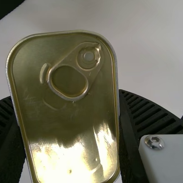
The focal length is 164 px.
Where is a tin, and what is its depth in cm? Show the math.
Location: (66, 108)
Edges: (15, 111), (118, 105)
Size in pixels = √((118 - 15)² + (111 - 105)²) = 103 px
Real size ≈ 5.5 cm
Distance from the camera = focal length · real size / size in pixels = 164 · 5.5 / 103 = 8.8 cm
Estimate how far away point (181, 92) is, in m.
0.275
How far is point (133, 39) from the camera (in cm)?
25.2
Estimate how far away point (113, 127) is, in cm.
9.1
